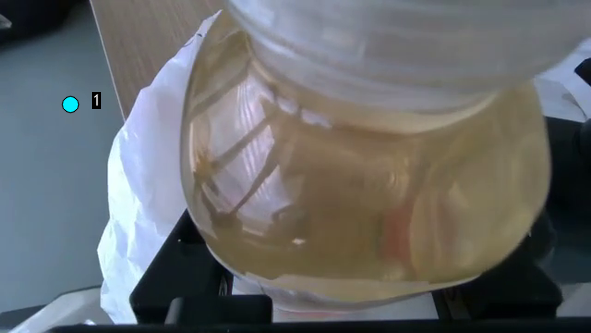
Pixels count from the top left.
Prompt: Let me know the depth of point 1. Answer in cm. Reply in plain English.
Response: Depth: 111.3 cm.

